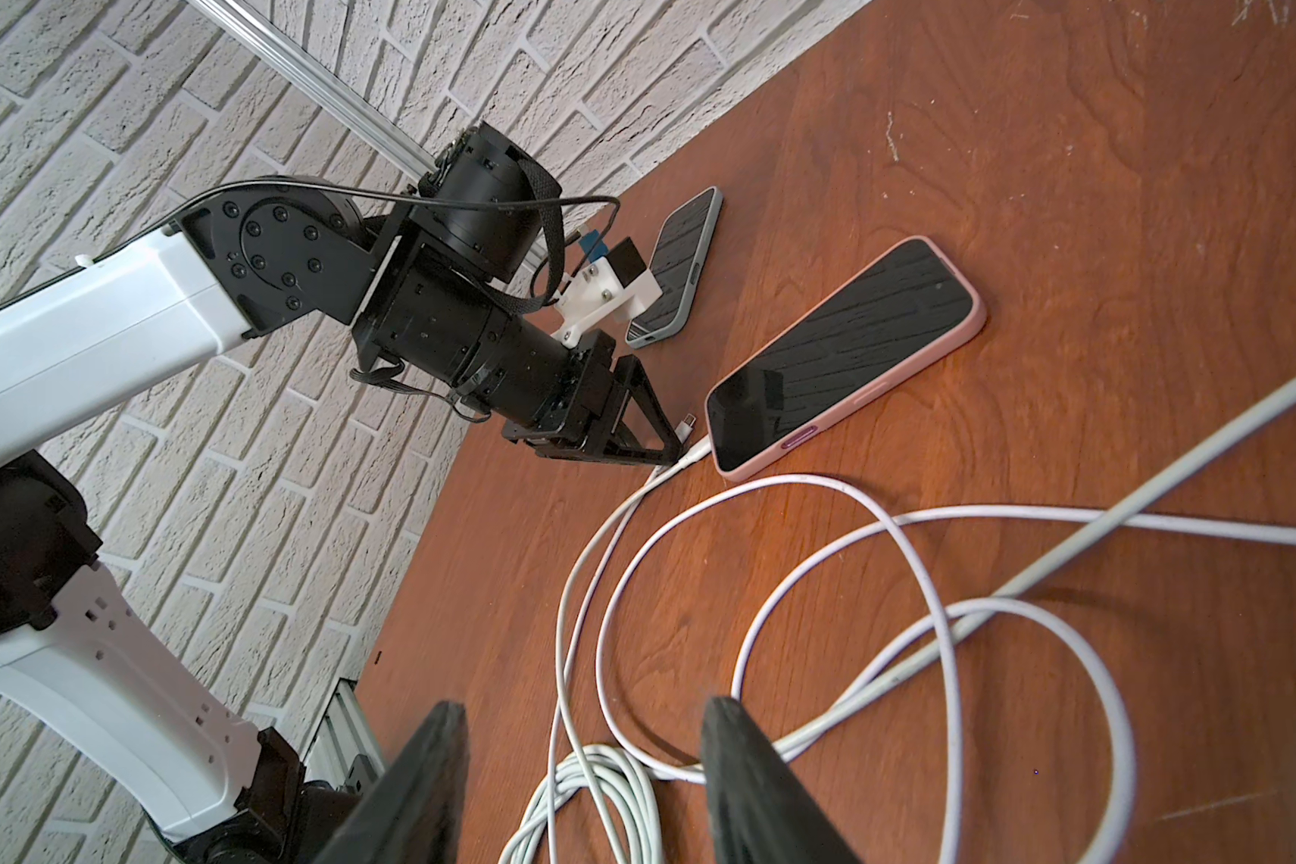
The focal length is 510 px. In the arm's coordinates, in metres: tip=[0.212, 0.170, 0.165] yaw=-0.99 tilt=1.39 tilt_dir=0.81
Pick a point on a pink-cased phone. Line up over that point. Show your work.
Pink-cased phone: pixel (970, 325)
Going straight down, the gripper lands at: (949, 854)
Gap right in the image ~ 0.095 m
Gap up in the image ~ 0.172 m
Image right, in the arm's axes = (cos(yaw), sin(yaw)) = (cos(-0.99), sin(-0.99)) = (0.549, -0.836)
Image up, in the arm's axes = (-sin(yaw), cos(yaw)) = (0.836, 0.549)
Move = gap right * image right + gap up * image up = 0.095 * (0.549, -0.836) + 0.172 * (0.836, 0.549) = (0.196, 0.015) m
Goal = tip + move = (0.212, 0.170) + (0.196, 0.015) = (0.408, 0.185) m
Distance to move = sqrt(0.196**2 + 0.015**2) = 0.197 m
Lined up already (within 0.02 m)? 0.197 >= 0.02, so no
